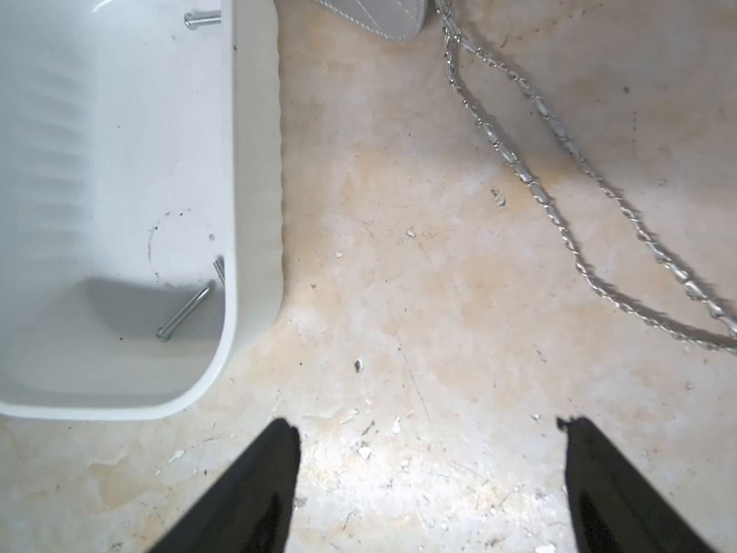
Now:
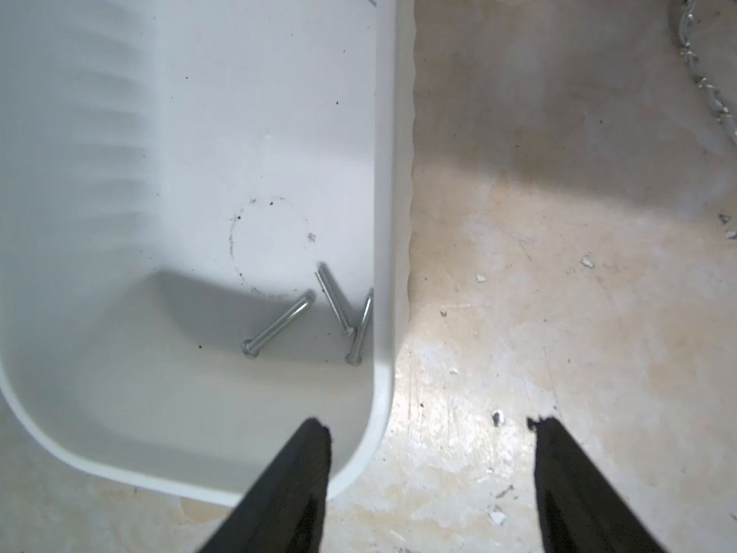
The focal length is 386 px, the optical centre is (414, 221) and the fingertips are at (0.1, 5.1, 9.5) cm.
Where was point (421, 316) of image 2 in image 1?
[296, 289]
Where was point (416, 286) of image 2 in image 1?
[291, 267]
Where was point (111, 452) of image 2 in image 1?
[33, 399]
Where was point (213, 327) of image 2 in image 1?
[131, 320]
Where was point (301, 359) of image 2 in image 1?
[204, 337]
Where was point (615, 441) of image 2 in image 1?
[445, 369]
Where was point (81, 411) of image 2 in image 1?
[13, 377]
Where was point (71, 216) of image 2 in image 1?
[16, 228]
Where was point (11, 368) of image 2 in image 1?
out of view
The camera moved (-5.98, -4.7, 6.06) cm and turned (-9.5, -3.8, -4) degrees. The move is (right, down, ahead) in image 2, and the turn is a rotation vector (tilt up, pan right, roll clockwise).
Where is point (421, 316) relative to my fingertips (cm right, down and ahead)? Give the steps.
In image 1: (296, 289)
Lens distortion: small
With the camera's turn undone = (296, 289) rotated by (9.5, 3.8, 4) degrees = (323, 216)
Shift in y = 216 - 316 = -100 px
Pixels from centre = 216 - 221 = -5 px
Depth = (focal length * move down - pixels from centre * move ahead) / shift = (386 * (-4.7) - (-5) * 6.06) / (-100) = (-1814.2 - (-30.3)) / (-100) = -1783.9 / (-100) = 17.8 cm
Right of the camera: about 0.3 cm
Down from the camera: about 4.1 cm
From the fingertips = (right, down, depth) - fingertips = (0.3, 4.1, 17.8) - (0.1, 5.1, 9.5) = (0.2, -1.0, 8.3) cm
Is that point where the fingertips would close? no
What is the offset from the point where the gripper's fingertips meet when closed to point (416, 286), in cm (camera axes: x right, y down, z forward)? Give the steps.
In image 1: (291, 267)
Lens distortion: small
With the camera's turn undone = (291, 267) rotated by (9.5, 3.8, 4) degrees = (319, 195)
Shift in x = 319 - 416 = -97 px
Pixels from centre = 319 - 414 = -95 px
Depth = (focal length * move right - pixels from centre * move ahead) / shift = (386 * (-5.98) - (-95) * 6.06) / (-97) = (-2308.28 - (-575.7)) / (-97) = -1732.58 / (-97) = 17.9 cm
Right of the camera: about 0.1 cm
Down from the camera: about 2.8 cm
From the fingertips = (right, down, depth) - fingertips = (0.1, 2.8, 17.9) - (0.1, 5.1, 9.5) = (0.0, -2.3, 8.4) cm
Is that point where the fingertips would close? no
